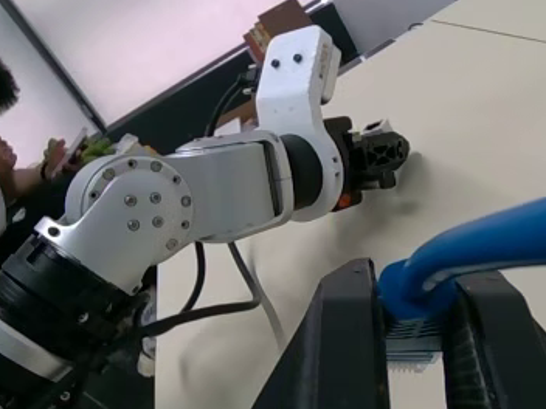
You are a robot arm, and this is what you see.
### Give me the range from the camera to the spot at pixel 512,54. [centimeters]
50

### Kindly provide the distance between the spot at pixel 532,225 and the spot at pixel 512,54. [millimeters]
494

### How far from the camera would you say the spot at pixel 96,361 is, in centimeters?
32

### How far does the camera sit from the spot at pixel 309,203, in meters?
0.38

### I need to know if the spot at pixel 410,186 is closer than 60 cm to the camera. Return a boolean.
true

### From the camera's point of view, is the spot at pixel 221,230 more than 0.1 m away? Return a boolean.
true

